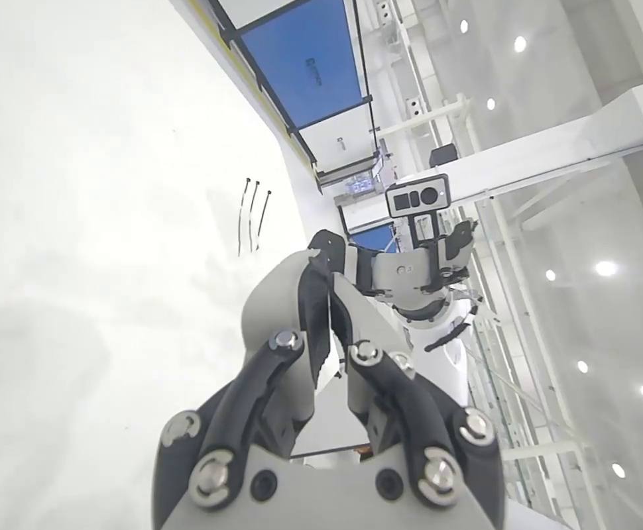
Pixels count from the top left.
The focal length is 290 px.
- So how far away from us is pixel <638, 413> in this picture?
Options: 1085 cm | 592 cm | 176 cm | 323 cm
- 323 cm
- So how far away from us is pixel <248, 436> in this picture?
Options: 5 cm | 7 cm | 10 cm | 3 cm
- 7 cm
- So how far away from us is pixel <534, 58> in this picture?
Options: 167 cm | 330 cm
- 330 cm
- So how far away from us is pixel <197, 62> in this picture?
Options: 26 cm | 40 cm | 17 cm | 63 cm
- 40 cm
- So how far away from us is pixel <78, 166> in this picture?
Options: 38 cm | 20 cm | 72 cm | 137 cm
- 20 cm
